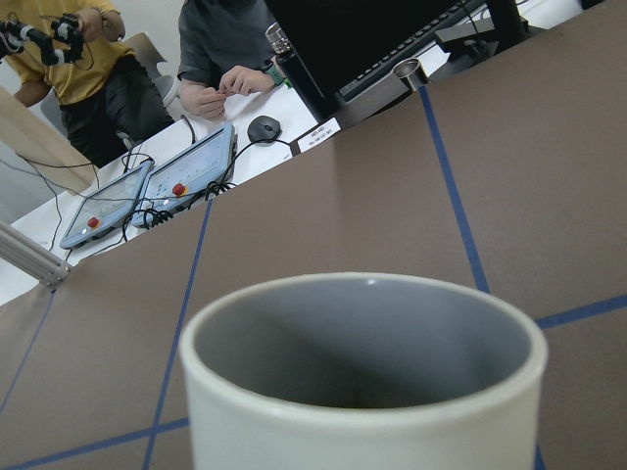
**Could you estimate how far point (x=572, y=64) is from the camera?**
525 mm

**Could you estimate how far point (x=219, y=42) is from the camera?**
1371 mm

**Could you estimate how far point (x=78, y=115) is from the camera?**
1871 mm

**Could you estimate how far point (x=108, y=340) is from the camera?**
706 mm

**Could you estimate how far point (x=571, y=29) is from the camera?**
560 mm

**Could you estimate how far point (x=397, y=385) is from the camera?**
148 mm

